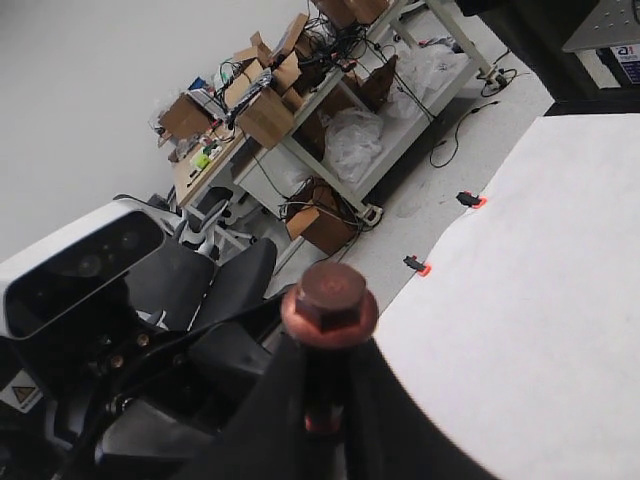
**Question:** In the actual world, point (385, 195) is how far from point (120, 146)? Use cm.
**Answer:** Estimated: 206.5cm.

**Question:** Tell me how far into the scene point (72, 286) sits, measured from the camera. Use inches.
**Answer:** About 6.4in from the camera.

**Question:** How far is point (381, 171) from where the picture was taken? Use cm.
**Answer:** I'd estimate 281.1cm.

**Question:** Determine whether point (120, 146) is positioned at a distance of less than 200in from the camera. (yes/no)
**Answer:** yes

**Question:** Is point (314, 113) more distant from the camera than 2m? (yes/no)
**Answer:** yes

